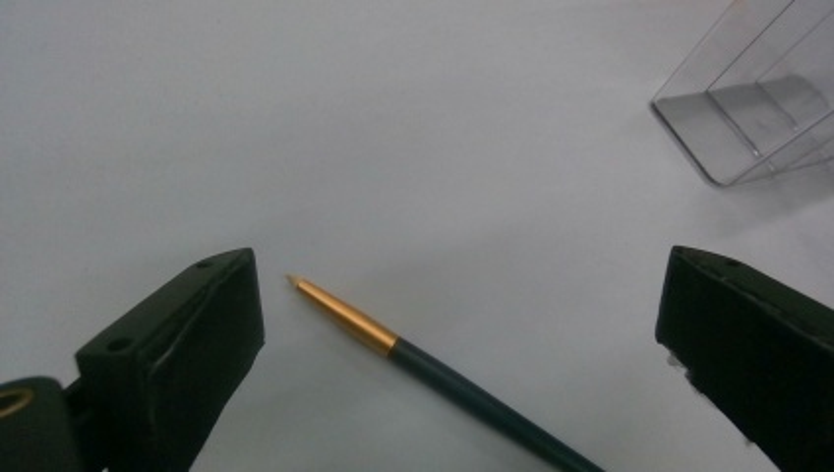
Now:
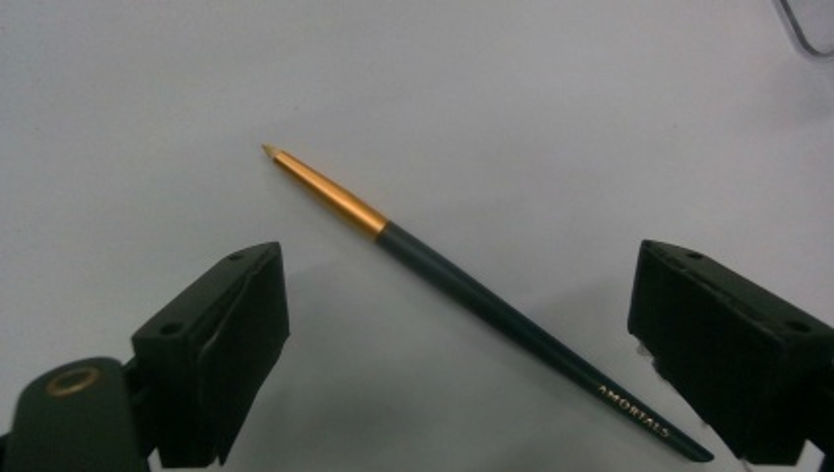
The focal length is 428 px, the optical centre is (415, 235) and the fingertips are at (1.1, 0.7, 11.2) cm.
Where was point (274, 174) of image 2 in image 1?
[296, 300]
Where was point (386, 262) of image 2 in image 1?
[398, 375]
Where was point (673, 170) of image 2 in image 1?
[633, 280]
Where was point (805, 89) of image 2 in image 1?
[719, 212]
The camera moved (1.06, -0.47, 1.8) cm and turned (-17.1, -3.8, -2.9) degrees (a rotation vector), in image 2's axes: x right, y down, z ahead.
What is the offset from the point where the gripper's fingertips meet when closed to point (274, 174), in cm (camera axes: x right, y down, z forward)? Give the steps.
In image 1: (296, 300)
Lens distortion: small
With the camera's turn undone = (296, 300) rotated by (17.1, 3.8, 2.9) degrees = (326, 166)
Disparity in x = 326 - 274 = 52 px
Pixels from centre = 326 - 415 = -89 px
Depth = (focal length * move right - pixels from centre * move ahead) / disparity = (428 * 1.06 - (-89) * 1.8) / 52 = (453.68 - (-160.2)) / 52 = 613.88 / 52 = 11.8 cm
Right of the camera = (x - centre x) * depth / focal length = (274 - 415) * 11.8 / 428 = -3.9 cm
Down from the camera = (y - centre y) * depth / focal length = (174 - 235) * 11.8 / 428 = -1.7 cm
From the fingertips = (right, down, depth) - fingertips = (-3.9, -1.7, 11.8) - (1.1, 0.7, 11.2) = (-5.0, -2.4, 0.6) cm
Would closing now pinch that exact spot? no
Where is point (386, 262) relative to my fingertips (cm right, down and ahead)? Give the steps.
In image 1: (398, 375)
Lens distortion: small
With the camera's turn undone = (398, 375) rotated by (17.1, 3.8, 2.9) degrees = (423, 242)
Disparity in x = 423 - 386 = 37 px
Pixels from centre = 423 - 415 = 8 px
Depth = (focal length * move right - pixels from centre * move ahead) / disparity = (428 * 1.06 - 8 * 1.8) / 37 = (453.68 - 14.4) / 37 = 439.28 / 37 = 11.9 cm
Right of the camera = (x - centre x) * depth / focal length = (386 - 415) * 11.9 / 428 = -0.8 cm
Down from the camera = (y - centre y) * depth / focal length = (262 - 235) * 11.9 / 428 = 0.8 cm
From the fingertips = (right, down, depth) - fingertips = (-0.8, 0.8, 11.9) - (1.1, 0.7, 11.2) = (-1.9, 0.1, 0.7) cm
Would closing now pinch that exact spot? maybe
